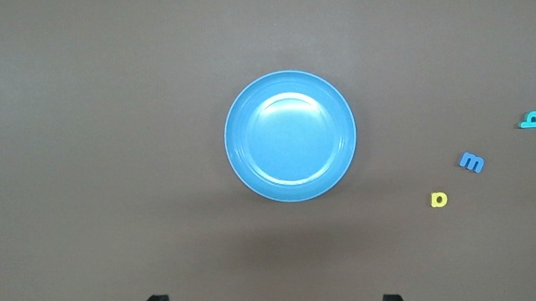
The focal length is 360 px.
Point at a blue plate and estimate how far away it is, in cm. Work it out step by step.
Position in the image: (290, 125)
Endpoints: (225, 136), (355, 136)
Size in the image = 355 - 225 = 130 px
Actual size ≈ 19.5 cm
Depth = focal length · actual size / size in the image = 360 · 19.5 / 130 = 54.0 cm
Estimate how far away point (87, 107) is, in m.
0.55
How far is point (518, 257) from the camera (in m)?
0.60
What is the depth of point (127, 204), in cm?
57.2
